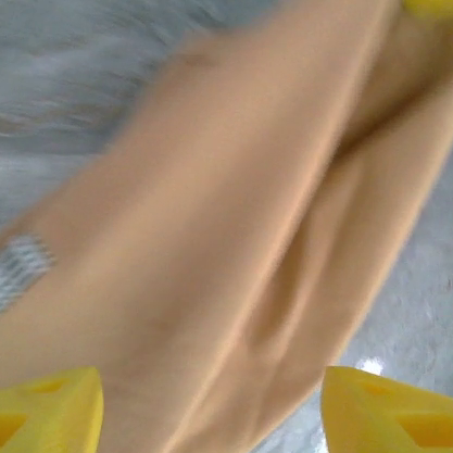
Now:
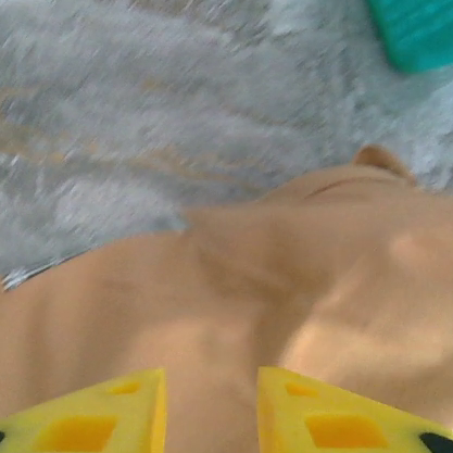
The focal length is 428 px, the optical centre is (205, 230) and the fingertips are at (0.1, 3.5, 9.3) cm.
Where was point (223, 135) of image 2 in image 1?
[42, 78]
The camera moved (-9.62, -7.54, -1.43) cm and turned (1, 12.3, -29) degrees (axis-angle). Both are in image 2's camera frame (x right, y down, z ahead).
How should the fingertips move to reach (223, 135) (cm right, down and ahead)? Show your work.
Match in image 1: (42, 78)
Lens distortion: small
With the camera's turn undone = (42, 78) rotated by (-1, -12.3, 29) degrees = (37, -15)
Disparity in x = 37 - 223 = -186 px
Pixels from centre = 37 - 205 = -168 px
Depth = (focal length * move right - pixels from centre * move ahead) / disparity = (428 * (-9.62) - (-168) * (-1.43)) / (-186) = (-4117.36 - 240.24) / (-186) = -4357.6 / (-186) = 23.4 cm
Right of the camera = (x - centre x) * depth / focal length = (223 - 205) * 23.4 / 428 = 1.0 cm
Down from the camera = (y - centre y) * depth / focal length = (135 - 230) * 23.4 / 428 = -5.2 cm
From the fingertips = (right, down, depth) - fingertips = (1.0, -5.2, 23.4) - (0.1, 3.5, 9.3) = (0.9, -8.7, 14.1) cm
Between the fingers? no
